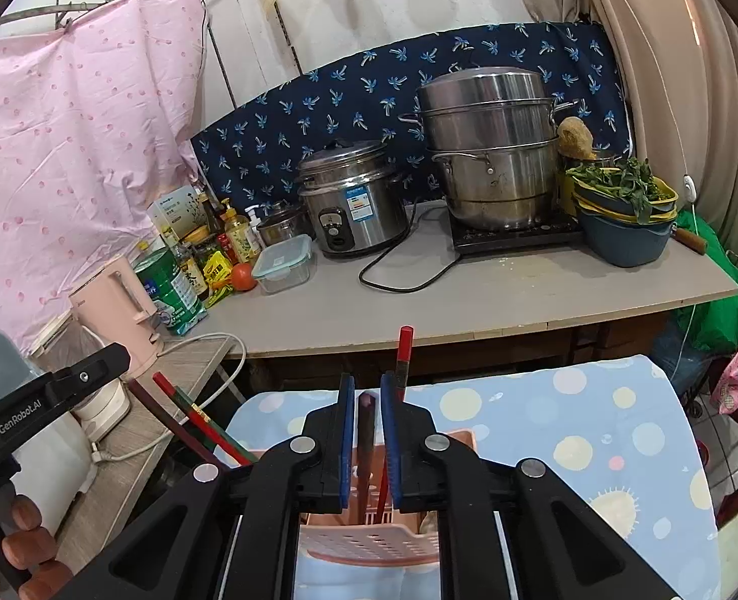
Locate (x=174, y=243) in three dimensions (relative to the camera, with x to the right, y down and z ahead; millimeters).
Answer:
(-556, -165, 763)

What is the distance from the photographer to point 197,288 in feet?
2.68

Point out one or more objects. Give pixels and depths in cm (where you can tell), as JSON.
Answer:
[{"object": "dark chopstick", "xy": [365, 436]}, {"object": "red chopstick", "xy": [403, 365]}, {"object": "basket", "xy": [362, 540], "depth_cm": 17.5}, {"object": "light blue spotted cloth", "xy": [589, 421], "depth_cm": 28.2}]

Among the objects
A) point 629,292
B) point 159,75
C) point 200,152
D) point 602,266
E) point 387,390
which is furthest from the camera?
point 200,152

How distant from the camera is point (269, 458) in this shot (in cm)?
6.9

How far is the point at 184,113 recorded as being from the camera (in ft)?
2.71

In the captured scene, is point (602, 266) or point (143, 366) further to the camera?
point (143, 366)

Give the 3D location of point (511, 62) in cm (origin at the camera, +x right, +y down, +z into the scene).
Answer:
(40.7, -67.7, 62.6)

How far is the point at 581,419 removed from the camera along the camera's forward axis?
29.0cm

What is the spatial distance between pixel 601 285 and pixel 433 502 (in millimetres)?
536

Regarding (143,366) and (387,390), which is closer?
(387,390)

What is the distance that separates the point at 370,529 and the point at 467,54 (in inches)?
39.20

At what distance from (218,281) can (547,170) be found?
871mm

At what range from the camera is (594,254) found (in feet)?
1.65

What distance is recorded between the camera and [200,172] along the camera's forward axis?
1.00 metres

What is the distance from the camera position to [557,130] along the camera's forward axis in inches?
21.34

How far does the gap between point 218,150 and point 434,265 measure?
34.53 inches

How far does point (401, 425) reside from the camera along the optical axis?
3.43 inches
